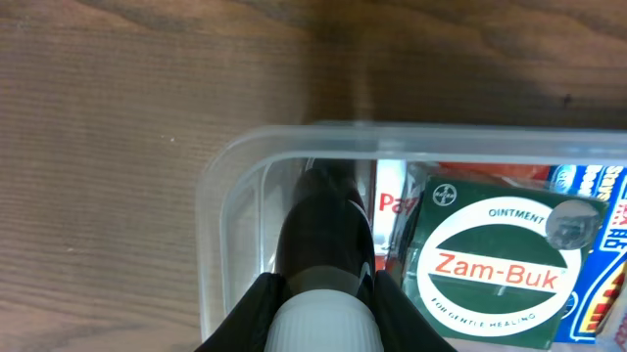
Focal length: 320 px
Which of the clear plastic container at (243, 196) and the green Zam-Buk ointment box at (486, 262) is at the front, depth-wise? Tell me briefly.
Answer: Looks like the green Zam-Buk ointment box.
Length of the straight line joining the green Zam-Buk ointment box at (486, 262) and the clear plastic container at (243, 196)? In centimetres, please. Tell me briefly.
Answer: approx 12.2 cm
